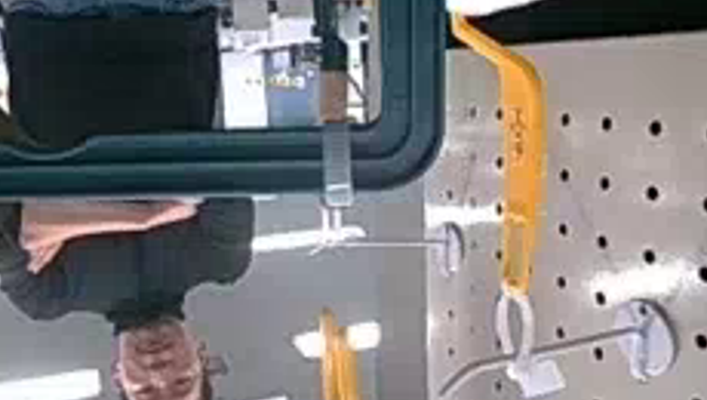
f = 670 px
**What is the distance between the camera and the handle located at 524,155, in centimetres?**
27.4

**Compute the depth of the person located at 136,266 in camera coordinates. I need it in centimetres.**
136.7

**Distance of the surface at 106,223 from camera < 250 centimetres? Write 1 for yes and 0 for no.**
1

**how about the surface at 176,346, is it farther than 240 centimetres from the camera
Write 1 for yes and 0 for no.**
0

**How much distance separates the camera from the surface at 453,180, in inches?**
18.3

